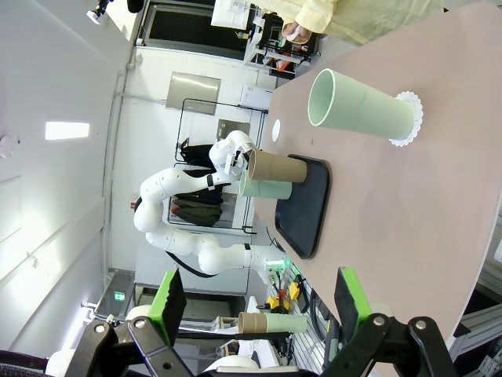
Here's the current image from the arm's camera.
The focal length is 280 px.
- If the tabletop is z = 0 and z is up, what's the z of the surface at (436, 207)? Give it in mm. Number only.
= 0
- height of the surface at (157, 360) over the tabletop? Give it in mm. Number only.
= 335
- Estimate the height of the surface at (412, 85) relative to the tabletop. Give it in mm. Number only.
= 0
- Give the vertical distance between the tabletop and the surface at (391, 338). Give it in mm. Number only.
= 253
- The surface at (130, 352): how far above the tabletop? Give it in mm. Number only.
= 348
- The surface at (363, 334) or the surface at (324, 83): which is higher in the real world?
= surface at (363, 334)
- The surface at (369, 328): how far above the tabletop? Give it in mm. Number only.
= 263
